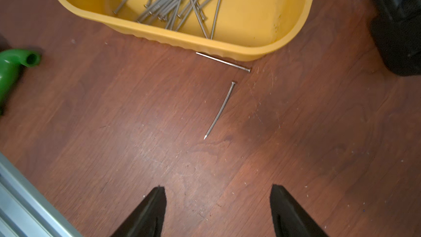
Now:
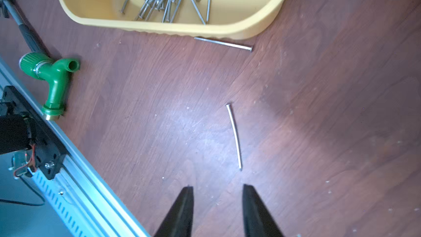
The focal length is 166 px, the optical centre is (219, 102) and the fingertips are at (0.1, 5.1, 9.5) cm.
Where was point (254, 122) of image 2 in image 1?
[247, 135]
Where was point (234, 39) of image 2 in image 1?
[235, 60]
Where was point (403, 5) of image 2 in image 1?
[351, 56]
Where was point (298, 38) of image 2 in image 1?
[286, 67]
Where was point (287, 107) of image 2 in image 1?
[276, 123]
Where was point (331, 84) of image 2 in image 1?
[309, 106]
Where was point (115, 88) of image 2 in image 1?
[91, 93]
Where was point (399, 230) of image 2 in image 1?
[354, 221]
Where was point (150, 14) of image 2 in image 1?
[151, 22]
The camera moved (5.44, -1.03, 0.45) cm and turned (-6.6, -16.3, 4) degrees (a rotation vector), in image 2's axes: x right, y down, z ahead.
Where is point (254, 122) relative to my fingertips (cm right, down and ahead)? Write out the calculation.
In image 1: (247, 135)
Lens distortion: small
With the camera's turn undone = (247, 135) rotated by (6.6, 16.3, -4) degrees = (300, 114)
Disparity in x = 300 - 254 = 46 px
Pixels from centre = 300 - 219 = 81 px
Depth = (focal length * move right - pixels from centre * move ahead) / disparity = (166 * 5.44 - 81 * 0.45) / 46 = (903.04 - 36.45) / 46 = 866.59 / 46 = 18.8 cm
Right of the camera = (x - centre x) * depth / focal length = (254 - 219) * 18.8 / 166 = 4.0 cm
Down from the camera = (y - centre y) * depth / focal length = (122 - 102) * 18.8 / 166 = 2.3 cm
Offset = (right, down, depth) - fingertips = (4.0, 2.3, 18.8) - (0.1, 5.1, 9.5) = (3.9, -2.8, 9.3) cm
Between the fingers? no
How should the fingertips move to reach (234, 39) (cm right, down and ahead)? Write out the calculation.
In image 1: (235, 60)
Lens distortion: small
With the camera's turn undone = (235, 60) rotated by (6.6, 16.3, -4) degrees = (283, 32)
Disparity in x = 283 - 234 = 49 px
Pixels from centre = 283 - 219 = 64 px
Depth = (focal length * move right - pixels from centre * move ahead) / disparity = (166 * 5.44 - 64 * 0.45) / 49 = (903.04 - 28.8) / 49 = 874.24 / 49 = 17.8 cm
Right of the camera: about 1.7 cm
Down from the camera: about -6.3 cm
Offset = (right, down, depth) - fingertips = (1.7, -6.3, 17.8) - (0.1, 5.1, 9.5) = (1.6, -11.4, 8.3) cm
Between the fingers? no
